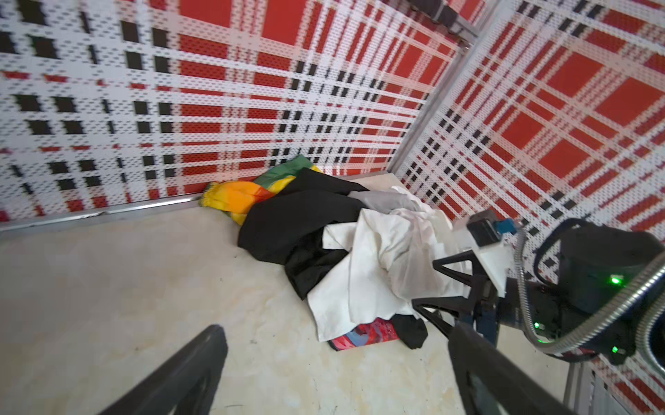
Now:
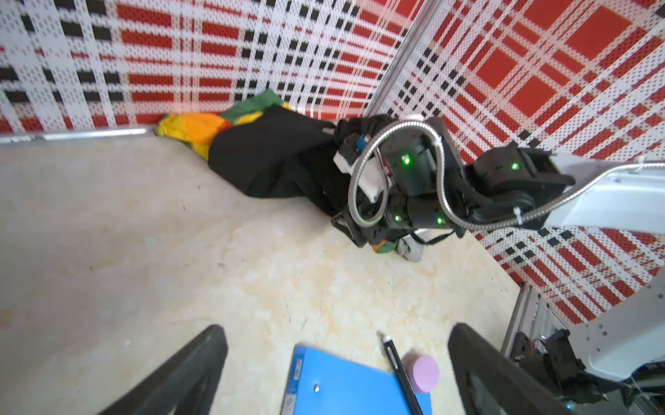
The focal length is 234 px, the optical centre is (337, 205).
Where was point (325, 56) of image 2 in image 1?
[352, 122]
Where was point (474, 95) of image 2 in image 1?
[500, 155]
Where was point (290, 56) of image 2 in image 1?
[321, 126]
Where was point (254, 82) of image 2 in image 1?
[287, 149]
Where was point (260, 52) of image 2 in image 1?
[294, 126]
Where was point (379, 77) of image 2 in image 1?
[402, 134]
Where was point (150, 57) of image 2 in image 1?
[202, 140]
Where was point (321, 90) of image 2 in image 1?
[347, 150]
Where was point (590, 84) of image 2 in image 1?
[627, 150]
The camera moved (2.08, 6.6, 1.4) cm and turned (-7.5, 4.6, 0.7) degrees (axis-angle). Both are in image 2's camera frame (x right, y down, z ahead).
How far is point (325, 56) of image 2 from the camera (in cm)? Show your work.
In image 1: (352, 122)
Lens distortion: small, but non-square pixels can throw off triangulation
Depth by eye ~ 62.1 cm
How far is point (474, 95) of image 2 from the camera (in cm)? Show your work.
In image 1: (500, 155)
Lens distortion: small, but non-square pixels can throw off triangulation
Depth by eye ~ 67.5 cm
